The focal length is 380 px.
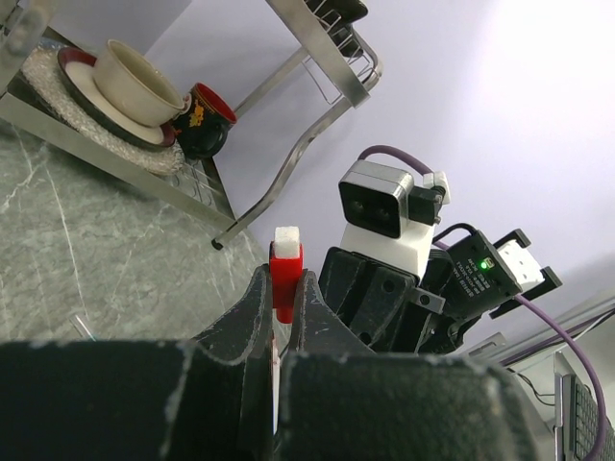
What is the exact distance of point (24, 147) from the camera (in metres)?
0.466

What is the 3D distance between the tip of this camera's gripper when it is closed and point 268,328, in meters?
0.062

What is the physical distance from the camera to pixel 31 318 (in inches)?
13.98

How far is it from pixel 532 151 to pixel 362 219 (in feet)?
2.091

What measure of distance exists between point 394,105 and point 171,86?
0.432m

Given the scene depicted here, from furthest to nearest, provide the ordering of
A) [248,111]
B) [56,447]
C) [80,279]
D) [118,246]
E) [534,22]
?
[248,111]
[534,22]
[118,246]
[80,279]
[56,447]

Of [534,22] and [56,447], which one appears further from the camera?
[534,22]

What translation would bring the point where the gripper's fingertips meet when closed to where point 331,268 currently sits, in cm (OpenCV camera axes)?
(2.1, 0.4, 8.5)

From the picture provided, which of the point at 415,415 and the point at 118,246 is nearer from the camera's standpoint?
the point at 415,415

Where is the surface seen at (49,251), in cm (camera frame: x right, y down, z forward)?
(-28.4, 2.0, 41.2)

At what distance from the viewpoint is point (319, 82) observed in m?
0.790

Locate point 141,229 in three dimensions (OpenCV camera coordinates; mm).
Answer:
(-243, -6, 553)

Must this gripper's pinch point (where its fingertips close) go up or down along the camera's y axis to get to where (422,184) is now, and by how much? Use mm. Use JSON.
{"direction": "up", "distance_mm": 48}

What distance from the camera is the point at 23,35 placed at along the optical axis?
0.364 meters

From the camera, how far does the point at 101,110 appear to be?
521 mm

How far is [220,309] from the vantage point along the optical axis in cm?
59.4

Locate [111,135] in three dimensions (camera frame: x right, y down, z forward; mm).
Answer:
(-282, -141, 541)

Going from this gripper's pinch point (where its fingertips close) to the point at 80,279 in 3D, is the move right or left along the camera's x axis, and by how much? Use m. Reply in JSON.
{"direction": "left", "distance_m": 0.250}

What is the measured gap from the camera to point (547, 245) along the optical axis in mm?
740

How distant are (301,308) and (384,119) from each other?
0.737 m

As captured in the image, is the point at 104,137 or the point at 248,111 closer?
the point at 104,137

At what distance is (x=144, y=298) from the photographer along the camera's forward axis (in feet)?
1.582

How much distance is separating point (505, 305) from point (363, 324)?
1.213ft

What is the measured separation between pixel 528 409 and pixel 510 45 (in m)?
0.727

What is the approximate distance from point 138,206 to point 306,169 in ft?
1.227

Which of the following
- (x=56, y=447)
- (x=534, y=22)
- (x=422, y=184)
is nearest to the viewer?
(x=56, y=447)

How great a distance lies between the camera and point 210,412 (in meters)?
0.045
